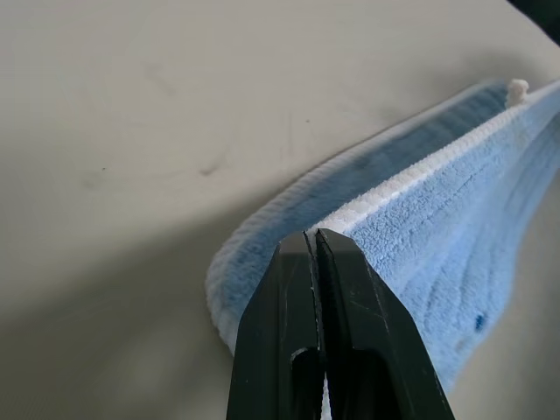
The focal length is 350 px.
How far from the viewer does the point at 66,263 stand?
12.4cm

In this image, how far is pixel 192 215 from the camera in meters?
0.154

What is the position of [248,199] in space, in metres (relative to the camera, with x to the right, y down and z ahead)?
(-0.016, -0.006, 0.169)

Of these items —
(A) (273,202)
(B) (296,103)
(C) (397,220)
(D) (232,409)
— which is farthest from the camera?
(B) (296,103)

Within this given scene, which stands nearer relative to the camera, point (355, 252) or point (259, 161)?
point (355, 252)

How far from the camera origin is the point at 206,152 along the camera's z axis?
175mm

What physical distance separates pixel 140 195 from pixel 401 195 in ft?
0.352

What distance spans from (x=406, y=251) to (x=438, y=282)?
3.1 centimetres

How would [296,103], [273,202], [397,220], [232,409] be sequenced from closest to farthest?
1. [232,409]
2. [397,220]
3. [273,202]
4. [296,103]

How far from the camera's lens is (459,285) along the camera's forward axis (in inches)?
6.12

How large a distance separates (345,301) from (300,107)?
0.584 ft

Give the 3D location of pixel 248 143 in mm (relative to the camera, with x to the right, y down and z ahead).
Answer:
(-17, -37, 189)

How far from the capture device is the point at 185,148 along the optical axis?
0.563 ft

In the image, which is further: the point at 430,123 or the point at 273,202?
the point at 430,123

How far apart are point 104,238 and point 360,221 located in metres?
0.098

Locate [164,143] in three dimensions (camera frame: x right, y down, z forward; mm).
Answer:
(-57, -33, 169)

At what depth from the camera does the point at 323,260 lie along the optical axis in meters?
0.079

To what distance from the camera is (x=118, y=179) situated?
0.150m

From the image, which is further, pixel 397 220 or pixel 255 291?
pixel 397 220

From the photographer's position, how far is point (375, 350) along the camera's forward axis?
5.8 cm

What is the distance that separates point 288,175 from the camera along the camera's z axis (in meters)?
0.186
